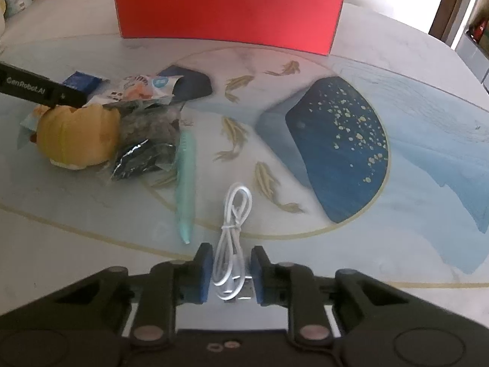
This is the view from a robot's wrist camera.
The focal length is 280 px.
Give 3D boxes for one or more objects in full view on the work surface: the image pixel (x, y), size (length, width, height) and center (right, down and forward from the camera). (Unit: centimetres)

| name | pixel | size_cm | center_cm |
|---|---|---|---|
| black plastic packet | [149, 138] | [5.3, 4.2, 3.3] | [-7.3, -3.0, 19.7] |

